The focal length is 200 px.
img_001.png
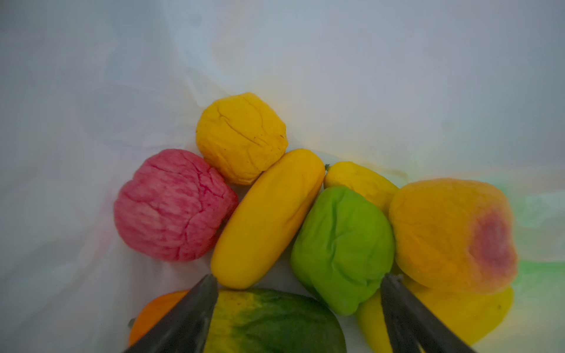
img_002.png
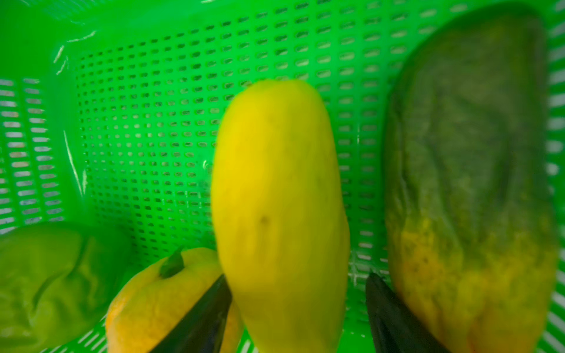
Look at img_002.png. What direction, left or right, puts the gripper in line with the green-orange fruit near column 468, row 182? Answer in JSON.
{"estimate": "right"}
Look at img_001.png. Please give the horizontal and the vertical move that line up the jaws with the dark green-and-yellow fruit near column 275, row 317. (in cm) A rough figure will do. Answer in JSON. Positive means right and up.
{"right_cm": -1, "up_cm": -4}
